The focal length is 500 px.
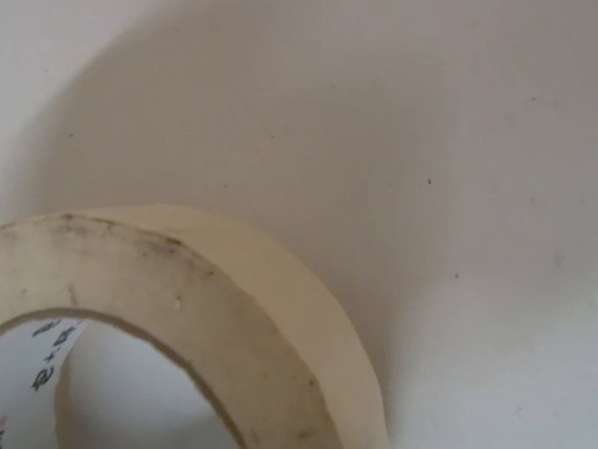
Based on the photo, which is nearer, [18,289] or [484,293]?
[18,289]

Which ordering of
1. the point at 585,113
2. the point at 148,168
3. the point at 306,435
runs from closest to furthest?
1. the point at 306,435
2. the point at 585,113
3. the point at 148,168

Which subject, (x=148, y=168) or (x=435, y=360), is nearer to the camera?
(x=435, y=360)

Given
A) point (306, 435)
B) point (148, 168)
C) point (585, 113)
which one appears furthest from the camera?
point (148, 168)

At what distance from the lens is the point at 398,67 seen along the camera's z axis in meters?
0.137

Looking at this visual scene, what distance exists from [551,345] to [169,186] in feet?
0.370

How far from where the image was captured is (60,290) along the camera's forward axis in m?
0.091

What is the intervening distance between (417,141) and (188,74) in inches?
2.79

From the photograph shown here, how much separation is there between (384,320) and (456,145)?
48 mm

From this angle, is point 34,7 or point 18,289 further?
point 34,7

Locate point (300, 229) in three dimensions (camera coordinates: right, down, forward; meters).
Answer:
(0.001, 0.001, 0.140)

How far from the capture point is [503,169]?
0.130m

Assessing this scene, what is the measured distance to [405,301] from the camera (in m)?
0.133

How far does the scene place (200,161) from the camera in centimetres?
14.8

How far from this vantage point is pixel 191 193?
0.485 ft

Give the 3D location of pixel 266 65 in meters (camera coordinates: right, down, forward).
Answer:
(-0.009, -0.044, 0.145)

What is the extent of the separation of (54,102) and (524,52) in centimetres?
14.2

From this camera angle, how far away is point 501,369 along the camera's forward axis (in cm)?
12.7

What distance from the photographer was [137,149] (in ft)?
0.500

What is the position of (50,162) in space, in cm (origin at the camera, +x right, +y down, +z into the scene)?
(-7.9, -1.9, 15.9)

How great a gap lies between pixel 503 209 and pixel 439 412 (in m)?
0.052

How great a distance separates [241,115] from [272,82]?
0.013m

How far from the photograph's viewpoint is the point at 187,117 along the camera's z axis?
0.149m
